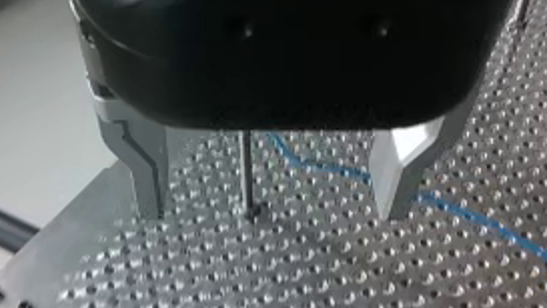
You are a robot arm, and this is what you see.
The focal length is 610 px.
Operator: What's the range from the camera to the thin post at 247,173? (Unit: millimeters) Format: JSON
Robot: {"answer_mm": 448}
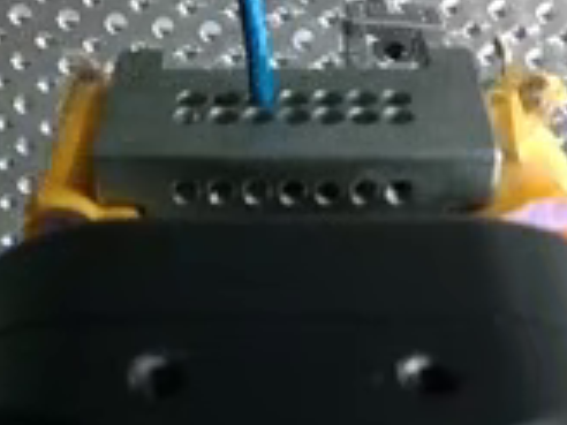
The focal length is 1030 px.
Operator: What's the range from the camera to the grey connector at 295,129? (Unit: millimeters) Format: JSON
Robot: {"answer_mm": 123}
